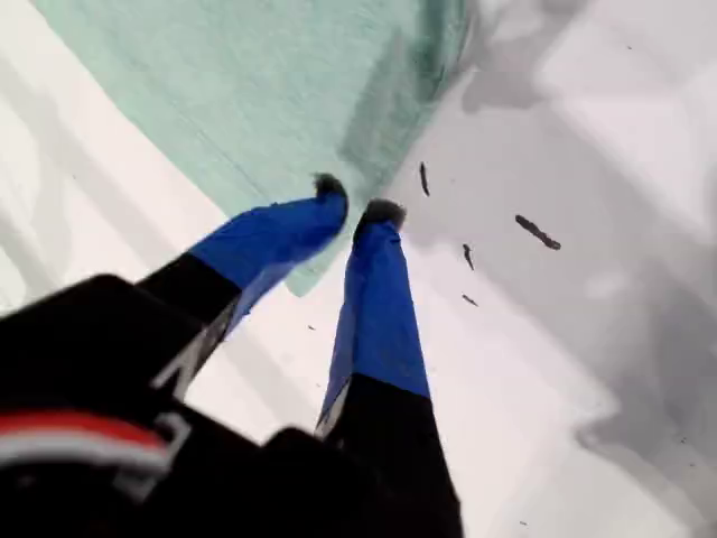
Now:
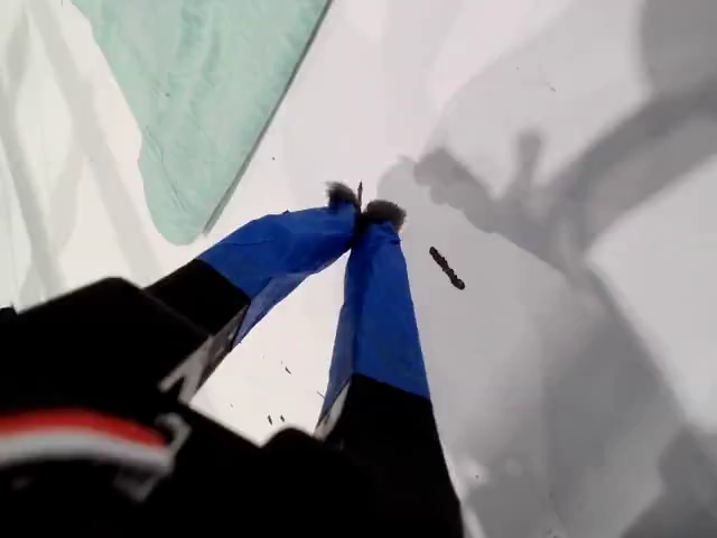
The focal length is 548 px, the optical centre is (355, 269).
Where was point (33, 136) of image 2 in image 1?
[28, 177]
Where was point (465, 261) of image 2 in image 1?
[555, 222]
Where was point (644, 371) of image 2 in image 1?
out of view
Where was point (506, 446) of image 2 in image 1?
[627, 377]
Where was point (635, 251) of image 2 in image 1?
out of view
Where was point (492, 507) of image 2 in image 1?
[620, 430]
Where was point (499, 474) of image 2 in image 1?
[622, 402]
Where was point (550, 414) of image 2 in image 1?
[667, 342]
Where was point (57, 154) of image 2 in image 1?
[63, 190]
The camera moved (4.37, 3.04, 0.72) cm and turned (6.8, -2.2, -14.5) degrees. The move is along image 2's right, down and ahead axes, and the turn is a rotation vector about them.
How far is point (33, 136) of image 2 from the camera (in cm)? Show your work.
Match in image 1: (28, 177)
Lens distortion: small
With the camera's turn undone = (28, 177) rotated by (-6.8, 2.2, 14.5) degrees = (86, 171)
Disparity in x = 86 - 33 = 53 px
Pixels from centre = 86 - 355 = -269 px
Depth = (focal length * move right - pixels from centre * move ahead) / disparity = (548 * 4.37 - (-269) * 0.72) / 53 = (2394.76 - (-193.68)) / 53 = 2588.44 / 53 = 48.8 cm
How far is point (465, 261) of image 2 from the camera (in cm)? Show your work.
Match in image 1: (555, 222)
Lens distortion: small
With the camera's turn undone = (555, 222) rotated by (-6.8, 2.2, 14.5) degrees = (577, 341)
Disparity in x = 577 - 465 = 112 px
Pixels from centre = 577 - 355 = 222 px
Depth = (focal length * move right - pixels from centre * move ahead) / disparity = (548 * 4.37 - 222 * 0.72) / 112 = (2394.76 - 159.84) / 112 = 2234.92 / 112 = 20.0 cm
